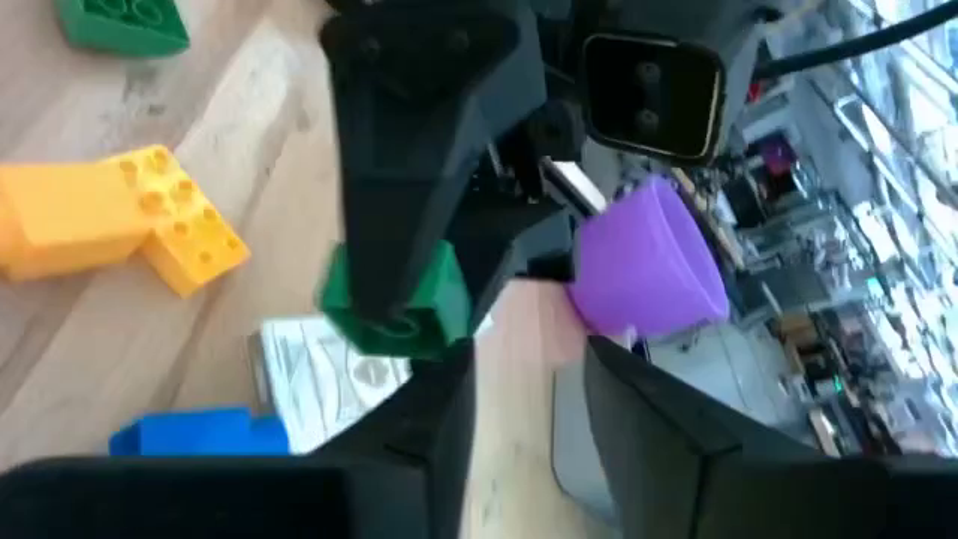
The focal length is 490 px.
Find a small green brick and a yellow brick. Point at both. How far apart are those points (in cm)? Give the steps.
Small green brick: at (124, 27), depth ≈ 22.7 cm
Yellow brick: at (195, 247), depth ≈ 21.3 cm
Offset across the image ≈ 11.3 cm
Depth offset = 22.7 - 21.3 = 1.4 cm
Distance = √(offset across the image² + depth offset²) = √(11.3² + 1.4²) = 11.4 cm
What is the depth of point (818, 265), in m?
3.749
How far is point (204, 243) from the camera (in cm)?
21.7
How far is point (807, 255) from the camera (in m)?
3.970
